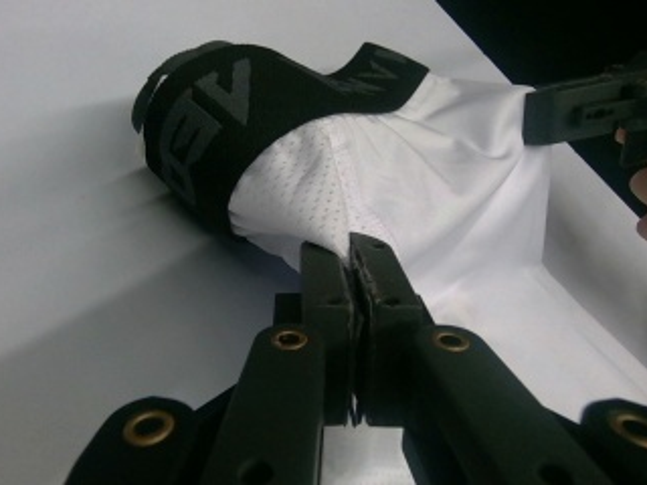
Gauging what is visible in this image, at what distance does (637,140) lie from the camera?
22.4cm

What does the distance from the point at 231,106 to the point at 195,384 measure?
0.08m

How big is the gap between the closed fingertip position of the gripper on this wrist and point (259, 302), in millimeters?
44

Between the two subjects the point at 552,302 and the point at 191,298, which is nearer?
the point at 191,298

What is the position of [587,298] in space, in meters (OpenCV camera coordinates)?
(0.160, 0.034, 0.273)

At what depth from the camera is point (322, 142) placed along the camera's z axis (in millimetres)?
118

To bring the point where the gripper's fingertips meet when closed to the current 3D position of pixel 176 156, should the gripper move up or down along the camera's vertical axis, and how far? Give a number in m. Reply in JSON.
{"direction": "up", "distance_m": 0.032}

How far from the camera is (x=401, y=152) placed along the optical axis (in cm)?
16.1

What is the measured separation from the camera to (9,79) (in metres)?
0.14

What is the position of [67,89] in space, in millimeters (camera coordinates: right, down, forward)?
(-91, -54, 151)

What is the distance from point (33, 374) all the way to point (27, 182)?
0.06m

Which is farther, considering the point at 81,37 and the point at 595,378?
the point at 595,378

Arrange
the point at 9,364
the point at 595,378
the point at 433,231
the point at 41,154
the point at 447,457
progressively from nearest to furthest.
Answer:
1. the point at 447,457
2. the point at 9,364
3. the point at 41,154
4. the point at 433,231
5. the point at 595,378

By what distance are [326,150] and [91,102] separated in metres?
0.10

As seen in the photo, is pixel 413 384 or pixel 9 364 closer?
pixel 413 384

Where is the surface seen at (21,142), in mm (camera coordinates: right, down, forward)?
(-94, -31, 131)

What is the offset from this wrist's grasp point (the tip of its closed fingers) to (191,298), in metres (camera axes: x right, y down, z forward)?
(-0.046, 0.010, 0.021)

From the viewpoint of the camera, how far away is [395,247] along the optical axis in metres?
0.14

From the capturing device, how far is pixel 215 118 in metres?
0.12

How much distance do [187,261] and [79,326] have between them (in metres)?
0.04

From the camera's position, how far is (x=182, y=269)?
0.452ft

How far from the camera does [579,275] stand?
28.3 cm

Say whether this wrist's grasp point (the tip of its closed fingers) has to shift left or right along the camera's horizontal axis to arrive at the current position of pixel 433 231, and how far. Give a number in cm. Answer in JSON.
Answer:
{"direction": "right", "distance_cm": 3.5}

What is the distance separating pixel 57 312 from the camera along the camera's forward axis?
0.369 feet

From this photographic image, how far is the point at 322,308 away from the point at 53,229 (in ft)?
0.29

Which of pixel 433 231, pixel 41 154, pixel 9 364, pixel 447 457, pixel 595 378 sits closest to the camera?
pixel 447 457

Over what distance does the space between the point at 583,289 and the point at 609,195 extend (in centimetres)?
15.8
